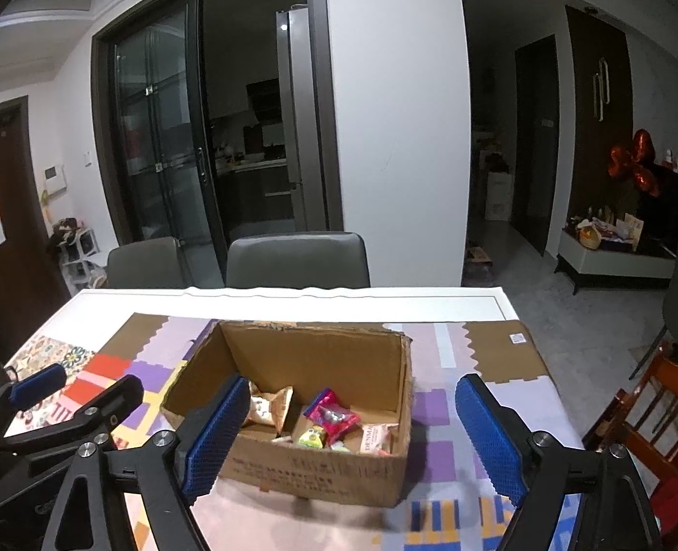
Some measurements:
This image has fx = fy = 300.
[request] which is deeper the spot at (198,151) or the spot at (482,275)
[reply] the spot at (482,275)
[request] which is deeper the spot at (242,464) or the spot at (222,293)
[reply] the spot at (222,293)
[request] which is deeper the spot at (551,305) or the spot at (529,416)
[reply] the spot at (551,305)
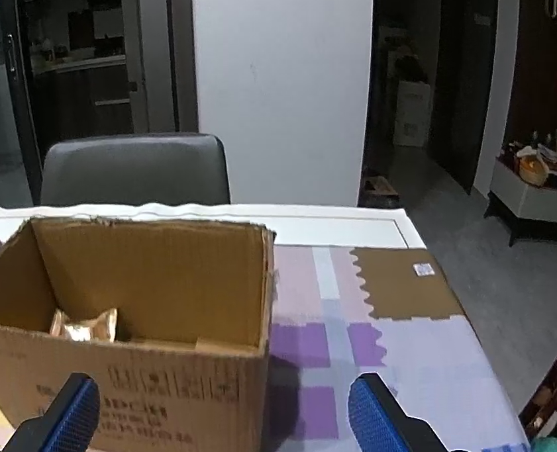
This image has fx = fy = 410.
[request] which is deeper the spot at (345,288) or the spot at (365,71)
[reply] the spot at (365,71)
[request] which is deeper the spot at (425,40) or the spot at (0,77)
[reply] the spot at (425,40)
[request] which is deeper the spot at (163,333) or the spot at (492,155)
[reply] the spot at (492,155)
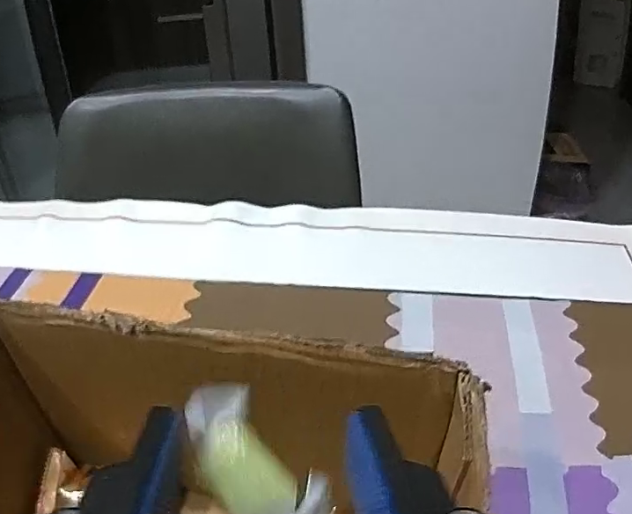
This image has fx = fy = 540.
[request] which is deeper the spot at (610,81) or the spot at (603,389)
[reply] the spot at (610,81)
[request] which is deeper the spot at (417,74) or the spot at (577,32)
[reply] the spot at (577,32)
[request] which is deeper the spot at (425,408) or the spot at (612,44)
[reply] the spot at (612,44)
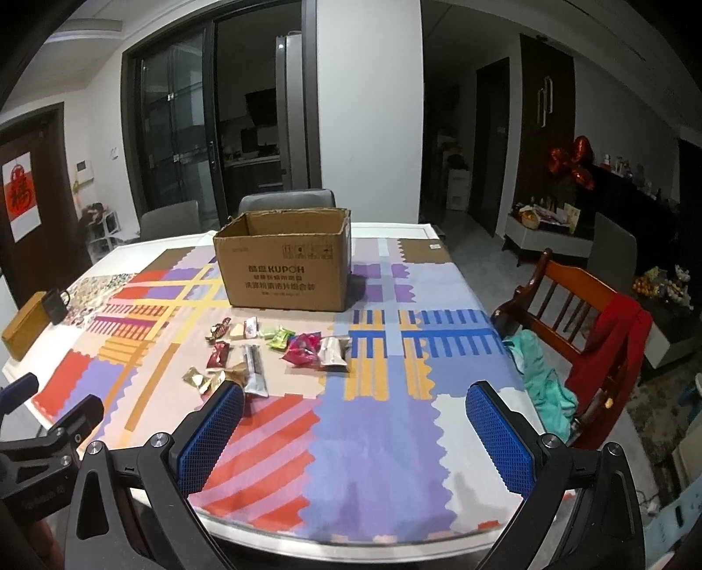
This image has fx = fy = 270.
[request] which is deeper the spot at (234,291) or the spot at (269,342)
[reply] the spot at (234,291)
[request] which is deeper the spot at (412,272) or the spot at (309,179)
[reply] the spot at (309,179)
[request] which is deeper the spot at (436,526) or the spot at (477,170)
[reply] the spot at (477,170)
